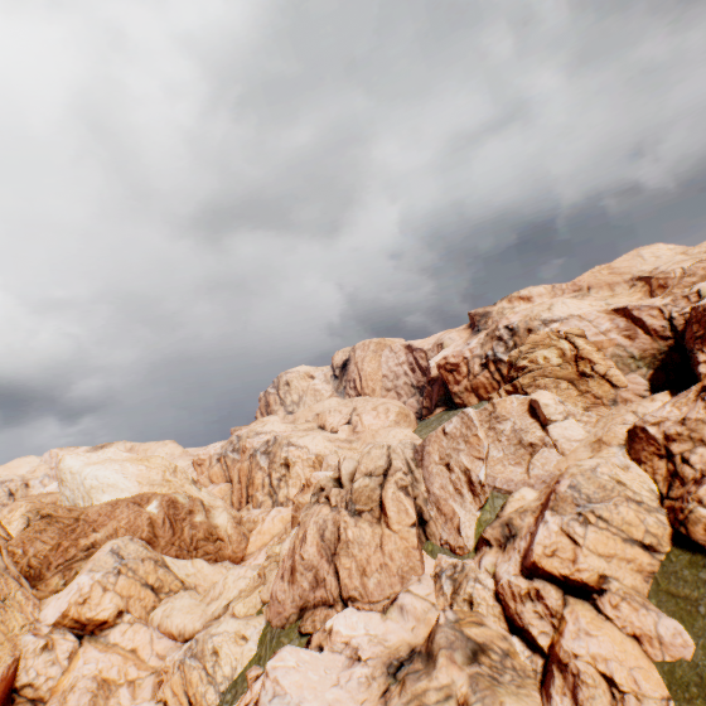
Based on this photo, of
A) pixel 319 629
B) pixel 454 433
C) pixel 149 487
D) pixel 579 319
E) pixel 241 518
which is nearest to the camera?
pixel 319 629

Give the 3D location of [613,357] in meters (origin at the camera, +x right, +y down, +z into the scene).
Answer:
(18.65, 0.31, 28.65)

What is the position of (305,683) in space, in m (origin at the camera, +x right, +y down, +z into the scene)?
(-2.06, 14.56, 18.47)

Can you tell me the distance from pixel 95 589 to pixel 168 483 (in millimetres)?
22093

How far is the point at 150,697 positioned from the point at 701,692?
109 ft

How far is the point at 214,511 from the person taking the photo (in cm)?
5466

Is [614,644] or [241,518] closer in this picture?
[614,644]

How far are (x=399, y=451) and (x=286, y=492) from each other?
156 ft

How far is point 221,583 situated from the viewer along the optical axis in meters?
38.1

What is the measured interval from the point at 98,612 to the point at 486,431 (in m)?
35.3

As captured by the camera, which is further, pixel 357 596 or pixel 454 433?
pixel 454 433

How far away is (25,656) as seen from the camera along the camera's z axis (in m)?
32.1

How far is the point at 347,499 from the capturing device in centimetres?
2879

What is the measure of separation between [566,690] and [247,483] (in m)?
68.0

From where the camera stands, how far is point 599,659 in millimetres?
15597

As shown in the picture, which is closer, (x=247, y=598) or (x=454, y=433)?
(x=454, y=433)

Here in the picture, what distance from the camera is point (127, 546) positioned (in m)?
41.3

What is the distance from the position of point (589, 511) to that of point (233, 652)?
24.2 meters

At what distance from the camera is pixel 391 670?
61.7 feet

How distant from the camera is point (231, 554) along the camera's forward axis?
5299cm

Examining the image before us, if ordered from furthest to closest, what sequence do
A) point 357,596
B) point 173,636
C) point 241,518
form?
point 241,518
point 173,636
point 357,596

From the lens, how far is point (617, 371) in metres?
28.0

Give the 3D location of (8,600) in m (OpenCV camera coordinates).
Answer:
(-28.14, 20.20, 34.27)
